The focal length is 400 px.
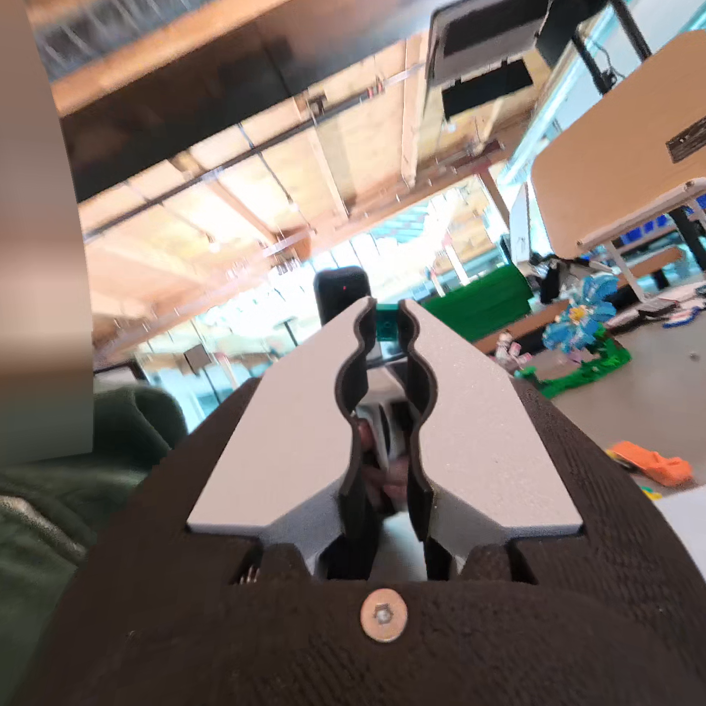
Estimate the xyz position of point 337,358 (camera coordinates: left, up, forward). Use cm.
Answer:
(0.3, -0.2, 10.4)

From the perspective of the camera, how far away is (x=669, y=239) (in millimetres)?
2499

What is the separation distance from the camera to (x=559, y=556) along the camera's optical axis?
59 mm

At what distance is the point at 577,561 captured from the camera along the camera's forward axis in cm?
5.8

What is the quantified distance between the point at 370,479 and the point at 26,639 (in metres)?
0.176

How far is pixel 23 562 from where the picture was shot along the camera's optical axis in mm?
194

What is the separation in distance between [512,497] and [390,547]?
30.1 cm

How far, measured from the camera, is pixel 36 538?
0.691ft

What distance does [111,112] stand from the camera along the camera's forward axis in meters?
2.379

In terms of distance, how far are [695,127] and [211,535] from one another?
781mm

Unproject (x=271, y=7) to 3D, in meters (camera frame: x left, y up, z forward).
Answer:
(0.434, 1.932, 2.222)

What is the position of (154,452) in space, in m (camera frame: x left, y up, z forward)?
(0.159, -0.082, 0.351)

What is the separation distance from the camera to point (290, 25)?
88.74 inches

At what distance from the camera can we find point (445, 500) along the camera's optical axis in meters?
0.068

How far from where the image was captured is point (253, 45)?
227.8 cm
